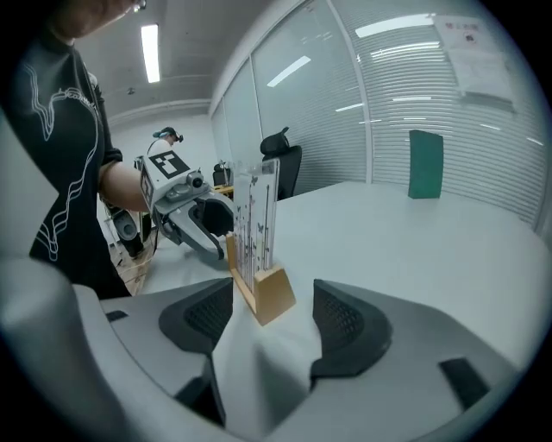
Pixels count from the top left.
camera-to-point at (x=356, y=231) distance (centimeters): 24
camera-to-point at (x=363, y=222) distance (centimeters): 27
camera-to-point at (x=345, y=229) distance (centimeters): 26
camera-to-point at (x=313, y=155) distance (centimeters): 97
camera-to-point at (x=279, y=127) distance (centimeters): 115
camera-to-point at (x=191, y=135) distance (centimeters): 271
the point at (x=311, y=237) observed depth (centimeters): 25
true distance the point at (x=279, y=127) to the point at (x=356, y=231) (centimeters): 130
